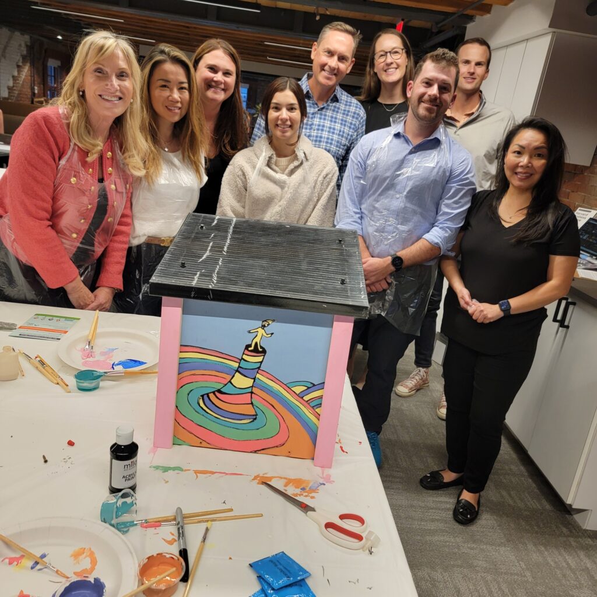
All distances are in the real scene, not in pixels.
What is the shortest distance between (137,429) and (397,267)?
1.13 meters

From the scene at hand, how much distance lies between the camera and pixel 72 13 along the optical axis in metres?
6.90

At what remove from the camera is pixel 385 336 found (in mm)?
2021

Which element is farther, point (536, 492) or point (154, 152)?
point (536, 492)

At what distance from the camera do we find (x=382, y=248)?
1907 mm

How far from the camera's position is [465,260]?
182 cm

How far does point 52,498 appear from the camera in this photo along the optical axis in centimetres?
86

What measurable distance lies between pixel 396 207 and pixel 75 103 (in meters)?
1.10

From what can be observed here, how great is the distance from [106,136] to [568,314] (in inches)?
77.4

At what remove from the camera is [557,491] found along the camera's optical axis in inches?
83.0

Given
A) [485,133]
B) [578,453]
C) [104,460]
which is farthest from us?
[485,133]

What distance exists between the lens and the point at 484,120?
2.45 metres

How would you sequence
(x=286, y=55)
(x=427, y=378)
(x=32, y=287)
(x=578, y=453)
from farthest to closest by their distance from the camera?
(x=286, y=55), (x=427, y=378), (x=578, y=453), (x=32, y=287)

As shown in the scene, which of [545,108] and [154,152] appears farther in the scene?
[545,108]

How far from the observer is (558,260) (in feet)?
5.40

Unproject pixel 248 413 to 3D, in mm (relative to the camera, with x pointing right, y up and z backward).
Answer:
(-101, -231, -1021)

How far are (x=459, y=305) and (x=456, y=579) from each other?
3.07 ft

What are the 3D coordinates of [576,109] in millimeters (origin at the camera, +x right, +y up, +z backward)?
(1890, 1284, -3463)

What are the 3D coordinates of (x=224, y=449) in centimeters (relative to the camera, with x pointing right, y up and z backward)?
(-15, -31, -105)

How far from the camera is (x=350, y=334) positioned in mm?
950

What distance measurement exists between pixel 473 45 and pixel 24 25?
754cm

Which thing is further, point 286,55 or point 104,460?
point 286,55

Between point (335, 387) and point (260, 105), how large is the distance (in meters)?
1.50
